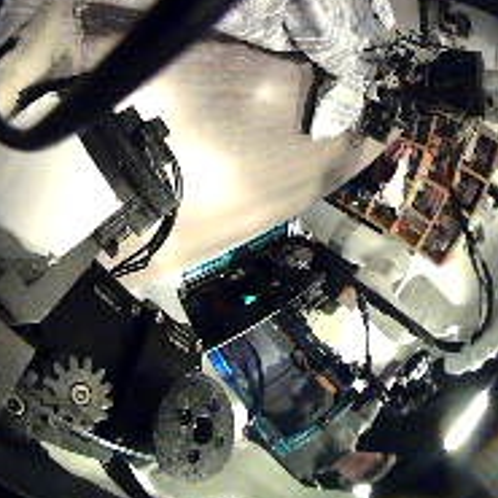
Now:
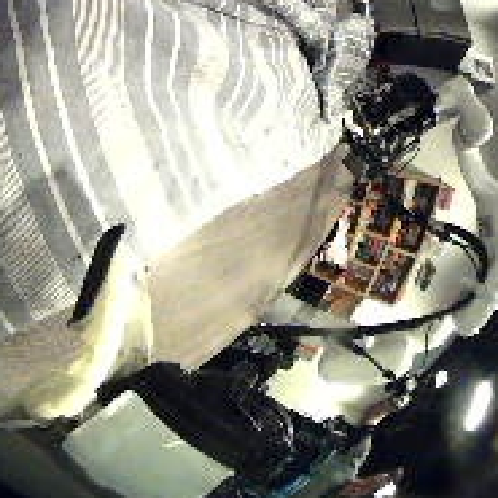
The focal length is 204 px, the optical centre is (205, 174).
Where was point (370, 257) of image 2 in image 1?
[426, 208]
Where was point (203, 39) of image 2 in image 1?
out of view
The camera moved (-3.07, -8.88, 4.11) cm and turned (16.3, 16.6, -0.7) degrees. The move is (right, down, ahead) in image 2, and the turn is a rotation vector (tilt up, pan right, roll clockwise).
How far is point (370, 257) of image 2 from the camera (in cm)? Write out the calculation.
Match in image 1: (426, 208)
Lens distortion: too large to triangulate
Depth by eye ~ 185.3 cm
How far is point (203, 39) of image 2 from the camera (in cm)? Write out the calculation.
Match in image 1: out of view, so can't triangulate
Depth by eye ~ 10.8 cm
